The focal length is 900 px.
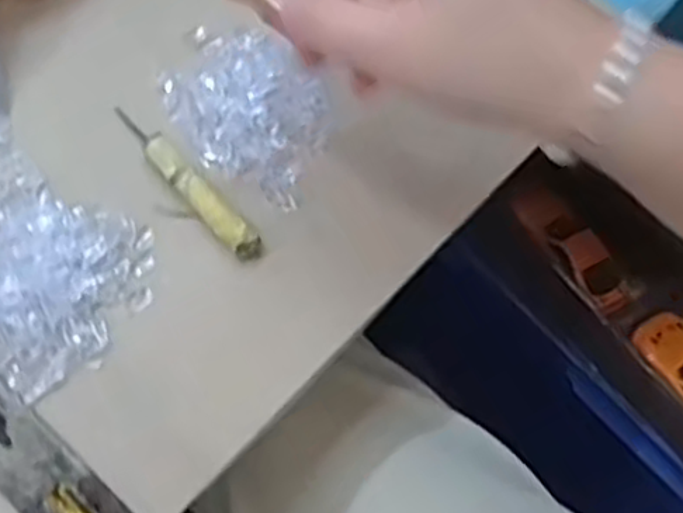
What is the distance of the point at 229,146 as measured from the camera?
39.1 cm

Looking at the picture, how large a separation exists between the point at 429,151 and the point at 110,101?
0.468 ft

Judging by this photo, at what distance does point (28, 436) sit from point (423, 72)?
19.4 cm

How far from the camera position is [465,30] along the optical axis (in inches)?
11.82

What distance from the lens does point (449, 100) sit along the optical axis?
308 millimetres

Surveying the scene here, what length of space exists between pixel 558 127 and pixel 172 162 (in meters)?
0.157

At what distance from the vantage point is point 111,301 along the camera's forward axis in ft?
1.155

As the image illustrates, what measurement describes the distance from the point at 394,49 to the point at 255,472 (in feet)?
0.771

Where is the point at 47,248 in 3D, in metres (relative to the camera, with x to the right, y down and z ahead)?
(-0.119, -0.004, 0.348)

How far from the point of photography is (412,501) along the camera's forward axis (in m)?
0.438

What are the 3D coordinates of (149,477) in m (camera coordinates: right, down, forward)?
(-0.073, 0.084, 0.334)

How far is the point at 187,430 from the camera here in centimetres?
34.5

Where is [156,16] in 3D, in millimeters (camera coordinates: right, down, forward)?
(-88, -114, 419)

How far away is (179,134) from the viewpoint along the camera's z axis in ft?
1.290

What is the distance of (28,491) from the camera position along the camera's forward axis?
31.7 cm

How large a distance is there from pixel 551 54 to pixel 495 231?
0.502m

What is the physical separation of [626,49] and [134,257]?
0.194 m

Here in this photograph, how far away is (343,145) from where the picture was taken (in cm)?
40.4
